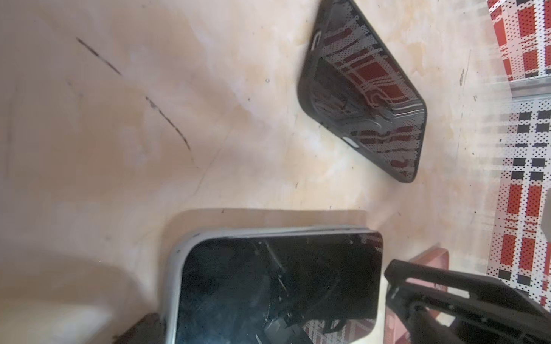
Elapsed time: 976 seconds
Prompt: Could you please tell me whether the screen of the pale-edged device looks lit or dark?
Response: It looks dark.

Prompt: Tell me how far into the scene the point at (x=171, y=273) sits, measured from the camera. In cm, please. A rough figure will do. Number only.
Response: 10

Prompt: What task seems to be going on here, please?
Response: Possibly handling or picking up phones.

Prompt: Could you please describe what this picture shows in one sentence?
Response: Two dark, glossy phone-like objects, one with a pale edge and one with a black edge, lie on a cream, marbled surface, with part of a black gripper and a red, black and white patterned material at the right.

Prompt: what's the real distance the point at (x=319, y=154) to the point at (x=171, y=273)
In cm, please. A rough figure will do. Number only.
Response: 10

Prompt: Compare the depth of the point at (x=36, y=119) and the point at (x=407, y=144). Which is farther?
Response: point at (x=407, y=144)

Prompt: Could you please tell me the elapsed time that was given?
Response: 976 seconds

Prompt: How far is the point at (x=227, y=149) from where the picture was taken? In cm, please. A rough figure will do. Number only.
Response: 12

